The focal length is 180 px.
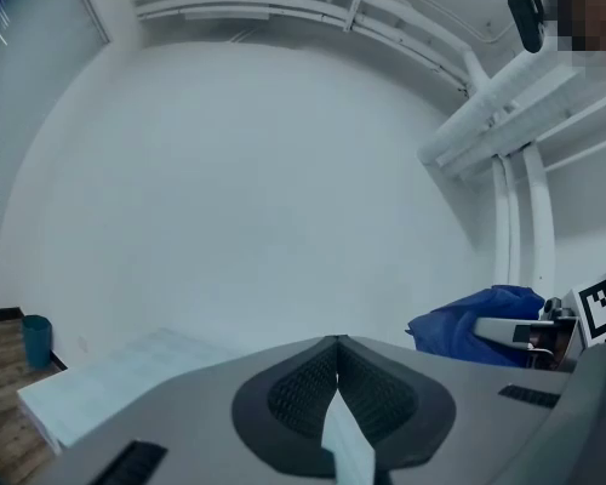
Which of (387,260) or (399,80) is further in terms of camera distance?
(399,80)

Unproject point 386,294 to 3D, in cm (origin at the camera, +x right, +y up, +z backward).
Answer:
(37.6, -24.0, -76.3)

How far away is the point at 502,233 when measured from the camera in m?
0.53

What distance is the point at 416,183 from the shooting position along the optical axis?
0.87 m

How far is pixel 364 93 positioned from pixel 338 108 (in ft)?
0.89

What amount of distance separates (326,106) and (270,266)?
940mm

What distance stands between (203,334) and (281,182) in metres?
0.74

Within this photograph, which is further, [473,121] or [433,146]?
[433,146]

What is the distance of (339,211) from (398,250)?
34.1 cm

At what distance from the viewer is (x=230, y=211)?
78.7 centimetres

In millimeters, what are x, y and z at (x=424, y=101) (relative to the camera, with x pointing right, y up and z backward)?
(902, 1133, -1025)

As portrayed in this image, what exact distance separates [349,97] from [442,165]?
73.9cm

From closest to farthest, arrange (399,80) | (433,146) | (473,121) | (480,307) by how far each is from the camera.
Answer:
(480,307)
(473,121)
(433,146)
(399,80)

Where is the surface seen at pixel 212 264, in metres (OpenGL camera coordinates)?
(-0.379, -0.092, -0.746)

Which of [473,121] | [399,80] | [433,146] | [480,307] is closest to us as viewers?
[480,307]

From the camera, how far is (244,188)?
807mm

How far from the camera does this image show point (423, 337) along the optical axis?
0.18m

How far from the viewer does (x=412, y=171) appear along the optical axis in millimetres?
886

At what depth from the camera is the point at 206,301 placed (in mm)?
721

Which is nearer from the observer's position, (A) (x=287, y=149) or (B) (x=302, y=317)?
(B) (x=302, y=317)

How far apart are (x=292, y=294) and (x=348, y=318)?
0.863 ft

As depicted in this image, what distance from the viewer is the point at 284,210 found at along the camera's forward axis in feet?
2.62

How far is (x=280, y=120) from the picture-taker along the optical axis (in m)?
0.88
